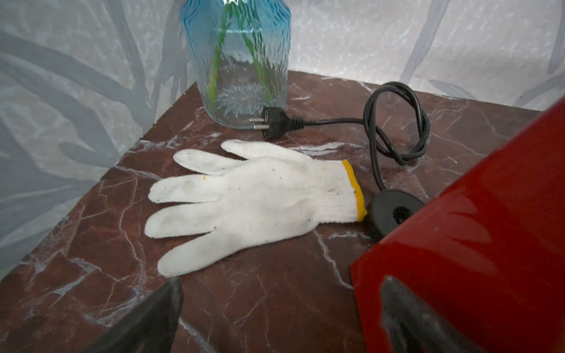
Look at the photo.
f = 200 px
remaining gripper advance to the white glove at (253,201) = 10.0 cm
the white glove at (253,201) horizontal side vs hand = left
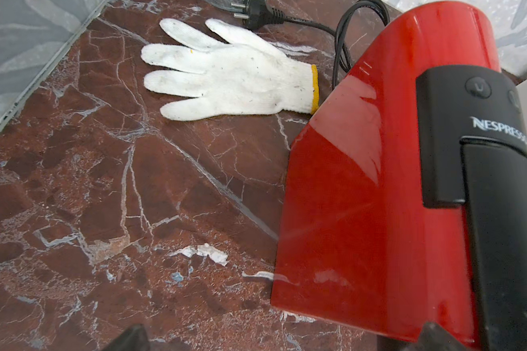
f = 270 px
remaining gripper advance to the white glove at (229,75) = 28.4 cm
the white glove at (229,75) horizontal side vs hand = left
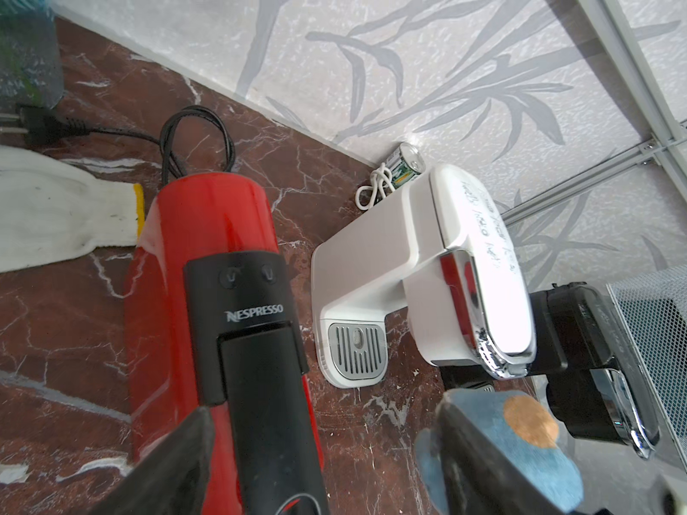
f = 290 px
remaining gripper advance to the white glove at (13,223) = 18.6 cm
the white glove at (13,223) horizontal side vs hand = left
